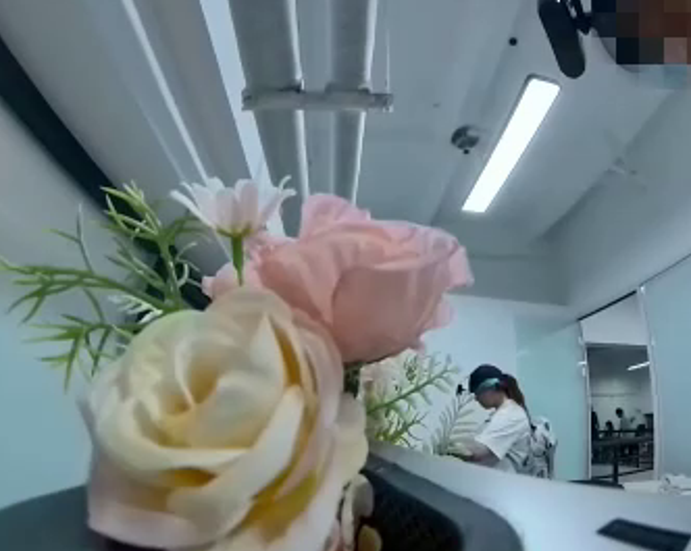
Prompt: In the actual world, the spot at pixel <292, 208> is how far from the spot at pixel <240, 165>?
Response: roughly 31.0cm

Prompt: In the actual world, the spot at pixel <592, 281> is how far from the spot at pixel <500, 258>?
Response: roughly 110.0cm

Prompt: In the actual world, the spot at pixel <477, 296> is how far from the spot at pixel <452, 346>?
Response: roughly 69.4cm

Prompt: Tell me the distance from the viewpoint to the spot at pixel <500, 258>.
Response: roughly 376.0cm

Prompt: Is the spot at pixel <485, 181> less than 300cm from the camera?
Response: yes

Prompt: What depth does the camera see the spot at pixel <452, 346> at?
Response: roughly 322.7cm

